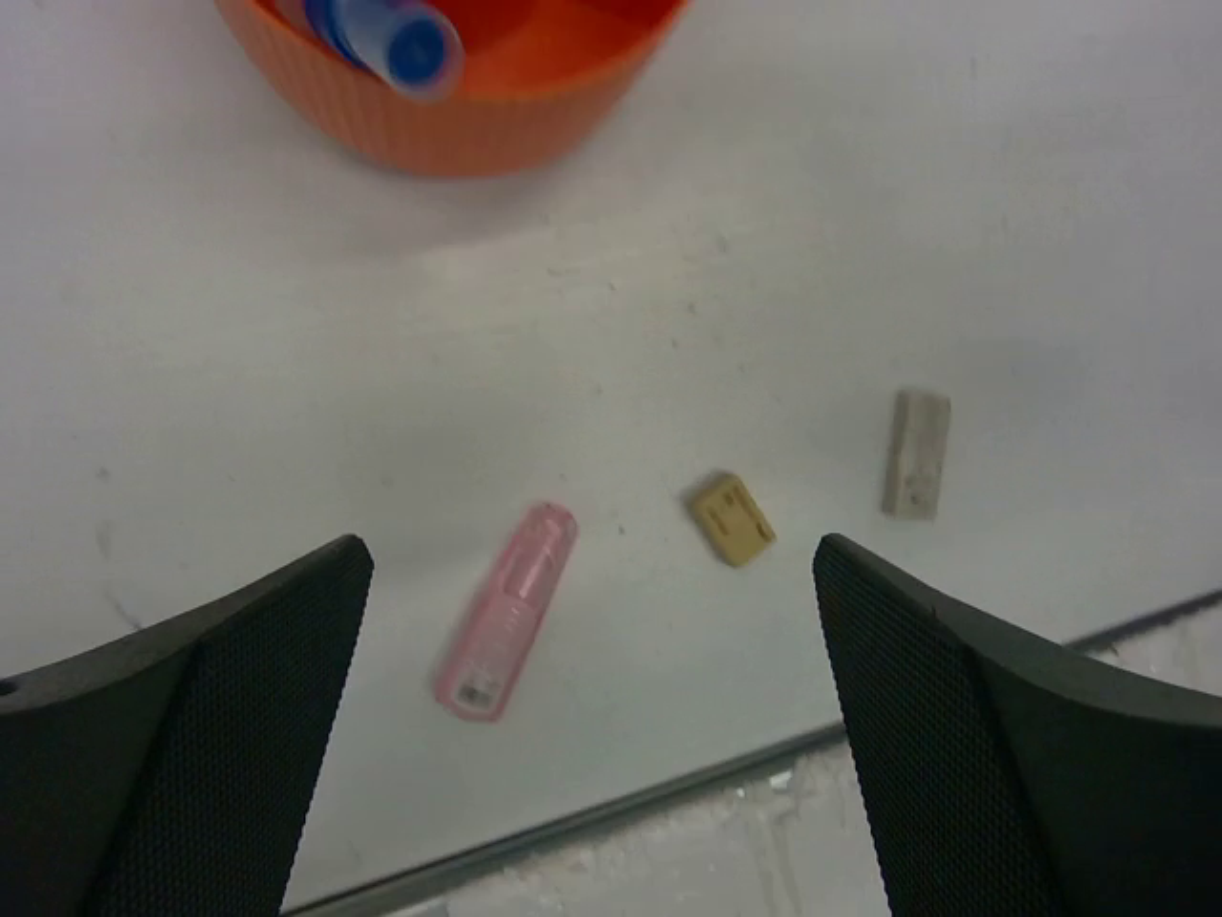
1. How long is the small tan block at [923, 411] from one end to the other?
approximately 5 centimeters
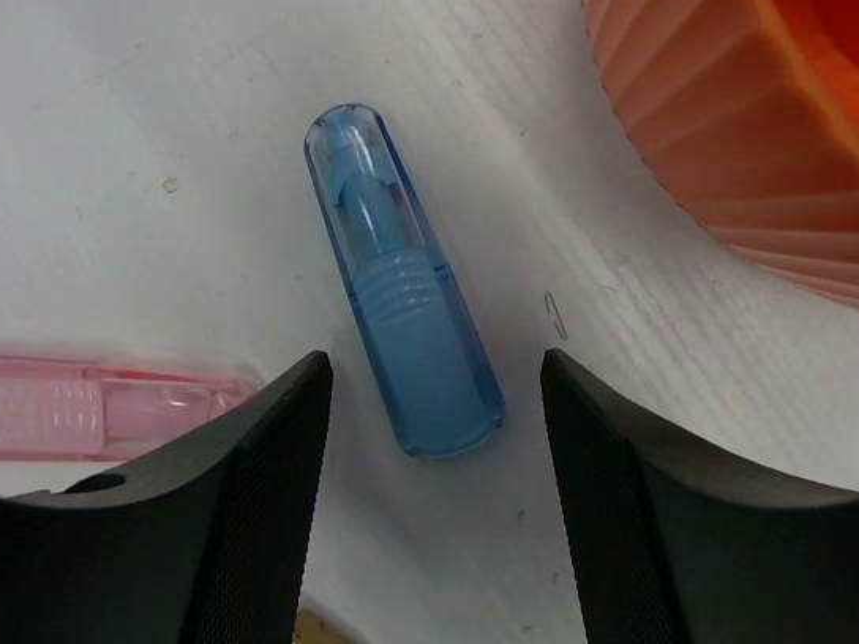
2. How long is the blue-ended highlighter from one end to the other?
approximately 8 centimeters
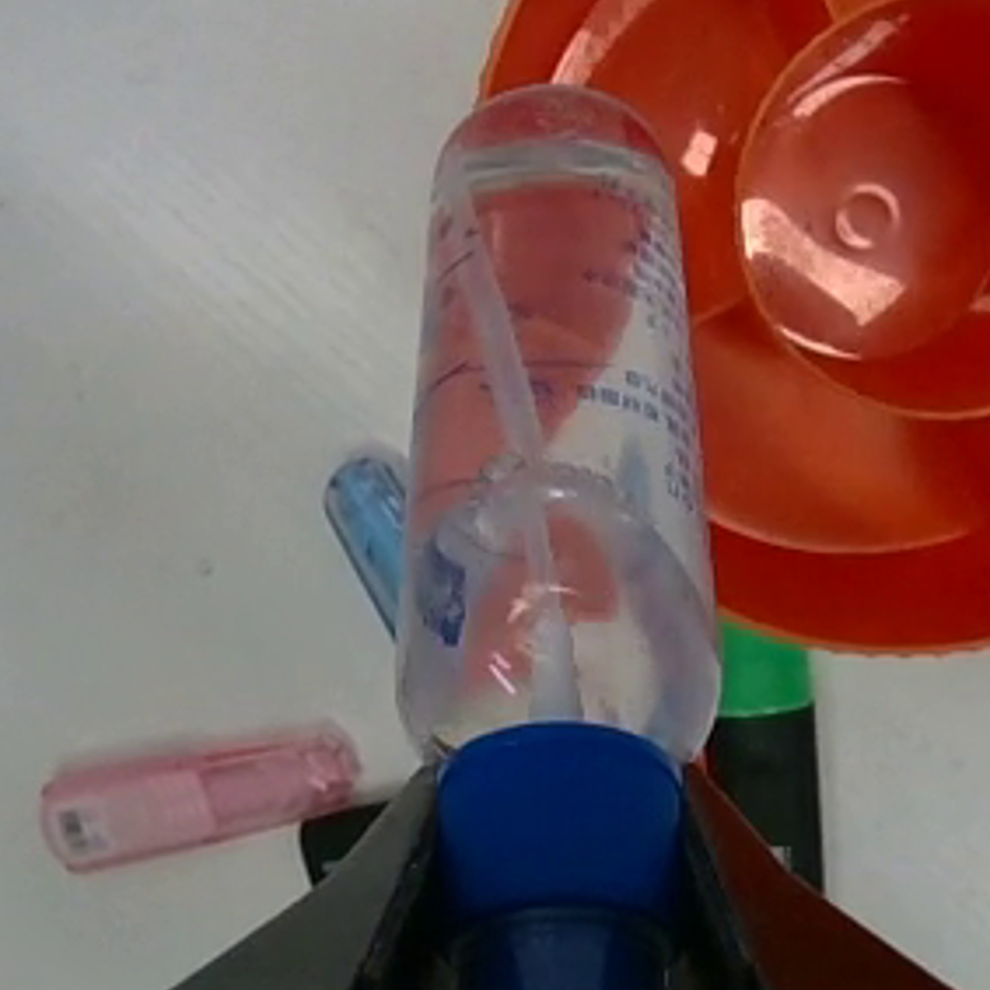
3. How long is the pink-ended highlighter from one end to the other?
approximately 8 centimeters
